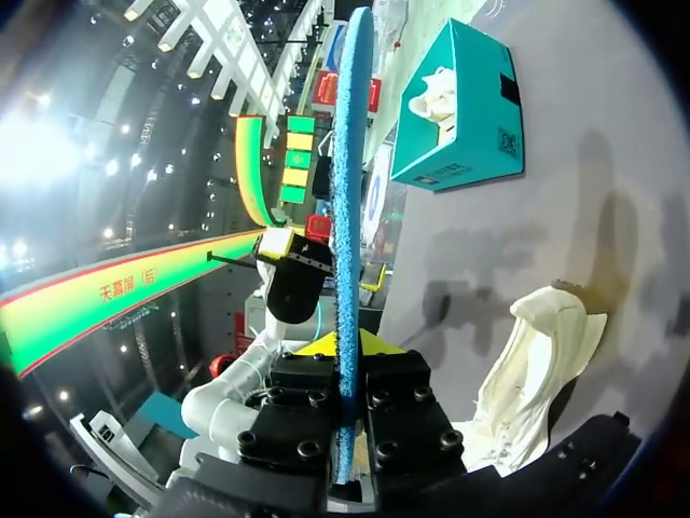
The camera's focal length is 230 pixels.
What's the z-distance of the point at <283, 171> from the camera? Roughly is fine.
25 feet.
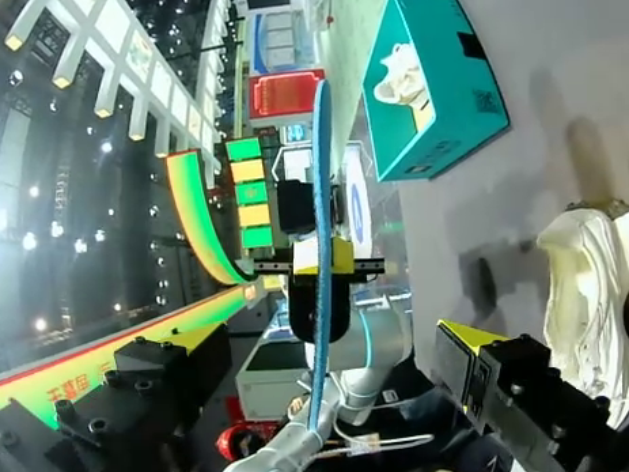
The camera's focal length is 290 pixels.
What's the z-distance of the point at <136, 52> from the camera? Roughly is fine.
17 feet.
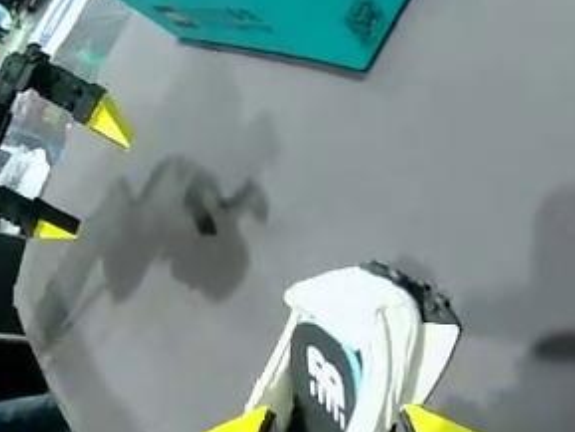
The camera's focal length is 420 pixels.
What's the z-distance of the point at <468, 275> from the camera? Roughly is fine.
1 foot.
